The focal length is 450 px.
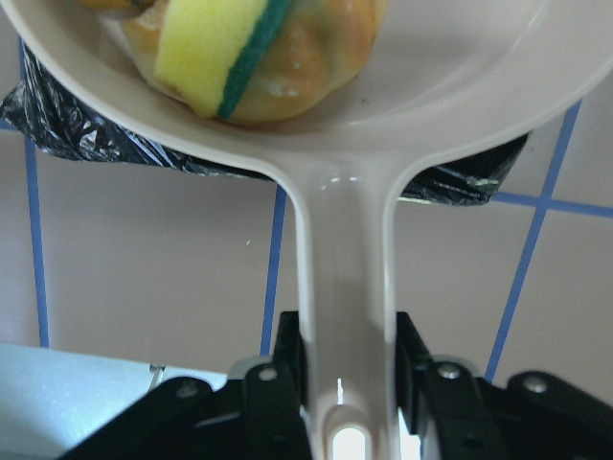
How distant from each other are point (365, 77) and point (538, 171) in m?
0.276

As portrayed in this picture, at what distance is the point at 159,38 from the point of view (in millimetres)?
157

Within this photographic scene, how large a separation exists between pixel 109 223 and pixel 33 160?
89 millimetres

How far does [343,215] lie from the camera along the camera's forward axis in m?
0.140

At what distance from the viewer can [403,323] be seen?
140 millimetres

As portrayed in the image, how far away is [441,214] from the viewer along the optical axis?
1.367ft

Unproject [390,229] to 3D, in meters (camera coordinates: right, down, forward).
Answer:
(0.024, 0.000, 0.140)

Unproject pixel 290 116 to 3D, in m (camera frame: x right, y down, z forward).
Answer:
(-0.010, -0.046, 0.185)

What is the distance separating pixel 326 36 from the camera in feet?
0.555

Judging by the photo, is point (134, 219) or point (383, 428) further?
point (134, 219)

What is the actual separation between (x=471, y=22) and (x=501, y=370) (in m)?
0.389

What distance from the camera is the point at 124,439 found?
8.6cm

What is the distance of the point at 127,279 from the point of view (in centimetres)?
45.5

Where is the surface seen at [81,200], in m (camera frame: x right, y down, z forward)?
(-0.224, -0.027, 0.430)

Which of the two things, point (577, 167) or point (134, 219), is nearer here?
point (577, 167)

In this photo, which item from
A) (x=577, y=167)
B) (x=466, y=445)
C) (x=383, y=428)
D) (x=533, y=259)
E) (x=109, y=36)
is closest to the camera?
(x=466, y=445)

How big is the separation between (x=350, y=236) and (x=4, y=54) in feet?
1.333

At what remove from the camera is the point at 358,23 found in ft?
0.573

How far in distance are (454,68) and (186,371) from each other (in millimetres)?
421

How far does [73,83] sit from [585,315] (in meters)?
0.480

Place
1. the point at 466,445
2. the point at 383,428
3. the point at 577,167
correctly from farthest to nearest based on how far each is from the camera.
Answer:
the point at 577,167
the point at 383,428
the point at 466,445

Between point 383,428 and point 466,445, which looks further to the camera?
point 383,428

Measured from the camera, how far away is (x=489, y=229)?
41.9 centimetres
